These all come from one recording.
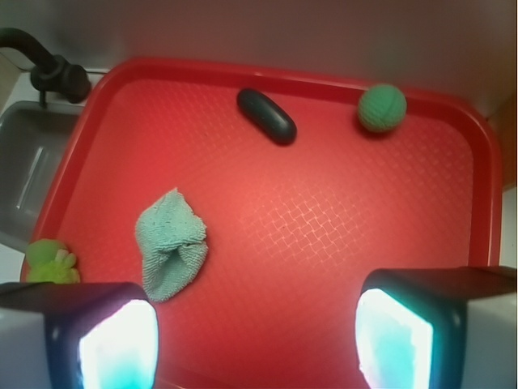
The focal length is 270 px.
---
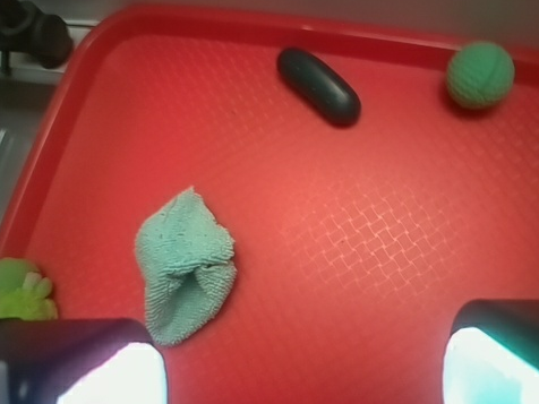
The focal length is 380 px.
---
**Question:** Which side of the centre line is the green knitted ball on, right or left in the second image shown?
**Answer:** right

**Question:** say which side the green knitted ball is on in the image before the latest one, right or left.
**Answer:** right

